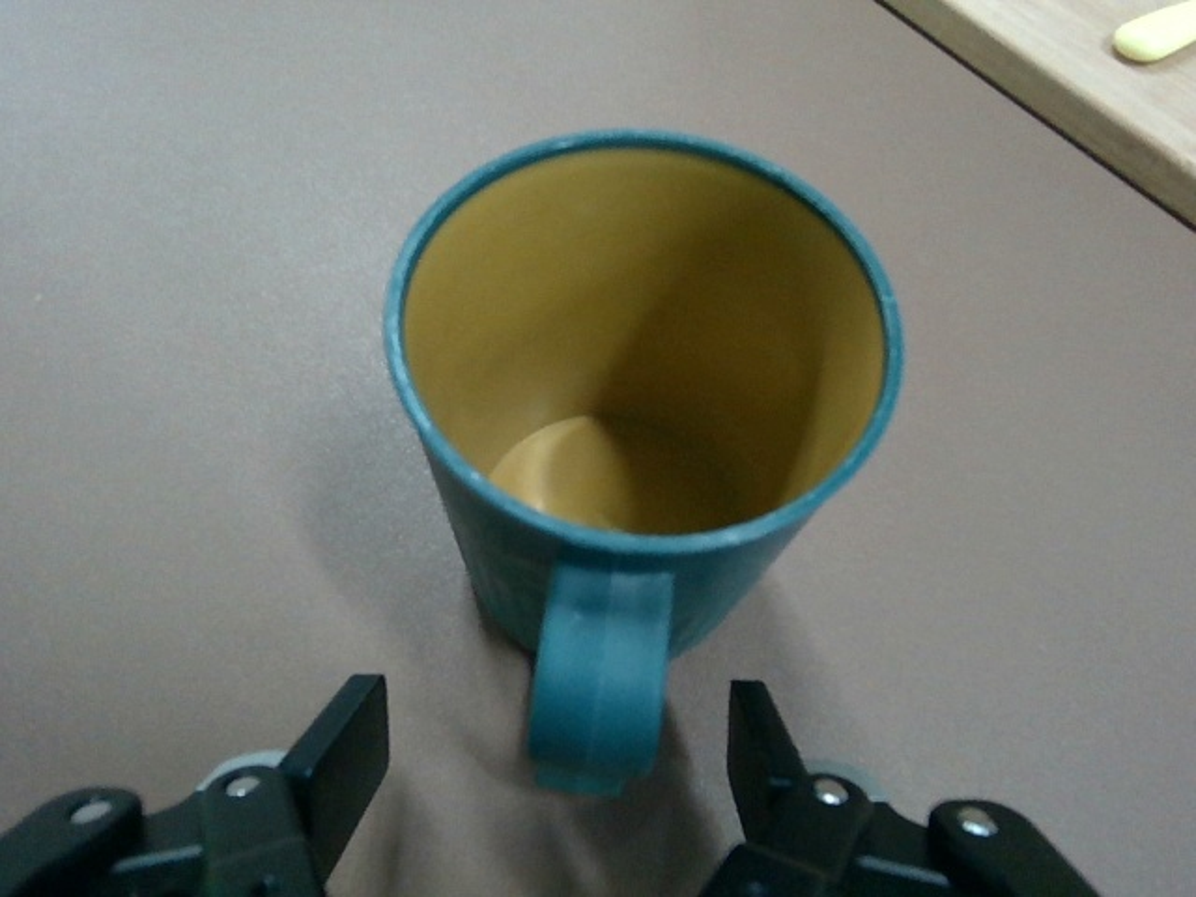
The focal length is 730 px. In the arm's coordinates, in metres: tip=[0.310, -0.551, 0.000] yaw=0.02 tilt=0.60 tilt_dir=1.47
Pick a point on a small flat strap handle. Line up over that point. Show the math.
Small flat strap handle: pixel (598, 675)
Spot straight below the gripper: (558, 730)
Error right in the picture ≈ 0.005 m
Error up in the picture ≈ -0.004 m
Picture right, in the arm's axes = (cos(yaw), sin(yaw)) = (cos(0.02), sin(0.02)) = (1.000, 0.020)
Picture up, in the arm's axes = (-sin(yaw), cos(yaw)) = (-0.020, 1.000)
Move = error right × picture right + error up × picture up = 0.005 × (1.000, 0.020) + (-0.004) × (-0.020, 1.000) = (0.005, -0.004) m
Goal = tip + move = (0.310, -0.551) + (0.005, -0.004) = (0.315, -0.555) m
Length of the move = √(0.005² + (-0.004)²) = 0.006 m
Lined up already (within 0.02 m)? 0.006 < 0.02, so yes
